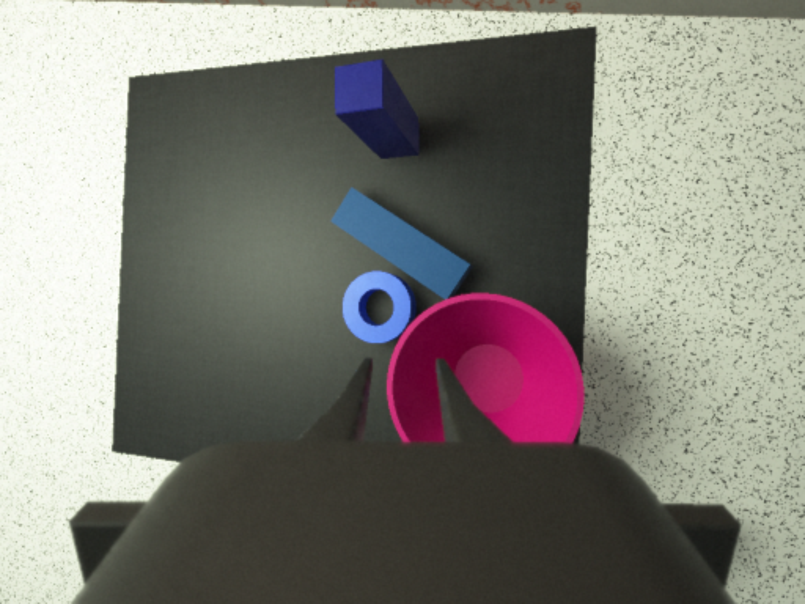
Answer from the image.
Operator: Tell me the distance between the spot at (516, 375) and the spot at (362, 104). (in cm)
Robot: 23.5 cm
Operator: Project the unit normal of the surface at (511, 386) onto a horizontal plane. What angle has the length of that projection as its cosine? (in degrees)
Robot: 90°
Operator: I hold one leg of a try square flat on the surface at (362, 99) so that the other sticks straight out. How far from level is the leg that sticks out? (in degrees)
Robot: 90°
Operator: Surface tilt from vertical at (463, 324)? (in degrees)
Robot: 31°
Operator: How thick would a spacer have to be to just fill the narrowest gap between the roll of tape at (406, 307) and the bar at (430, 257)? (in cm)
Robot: 0.8 cm
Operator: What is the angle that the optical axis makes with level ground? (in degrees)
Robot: 74°
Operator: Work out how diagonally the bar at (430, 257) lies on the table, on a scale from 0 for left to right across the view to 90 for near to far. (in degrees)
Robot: 34°
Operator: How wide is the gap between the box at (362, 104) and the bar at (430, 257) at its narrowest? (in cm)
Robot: 3.5 cm
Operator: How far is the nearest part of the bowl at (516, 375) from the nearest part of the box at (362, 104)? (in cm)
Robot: 13.2 cm
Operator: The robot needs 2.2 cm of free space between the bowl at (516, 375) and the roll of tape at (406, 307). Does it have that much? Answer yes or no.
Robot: yes
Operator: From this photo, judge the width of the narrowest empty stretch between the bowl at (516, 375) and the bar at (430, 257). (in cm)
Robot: 2.6 cm
